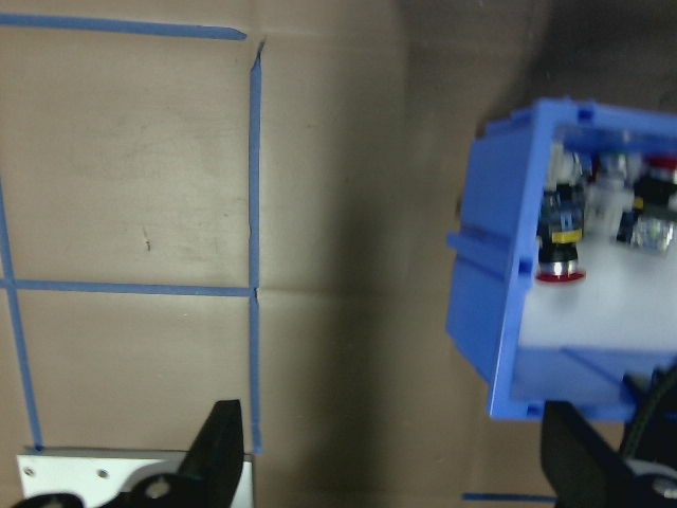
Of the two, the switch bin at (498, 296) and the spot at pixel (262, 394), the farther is the spot at pixel (262, 394).
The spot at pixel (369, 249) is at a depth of forty-eight centimetres.
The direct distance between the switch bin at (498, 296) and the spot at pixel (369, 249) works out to seventeen centimetres.
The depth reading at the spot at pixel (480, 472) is fifty-five centimetres.
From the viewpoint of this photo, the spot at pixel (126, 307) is forty-nine centimetres away.
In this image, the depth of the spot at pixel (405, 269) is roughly forty-eight centimetres.
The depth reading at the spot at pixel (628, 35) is forty-two centimetres.
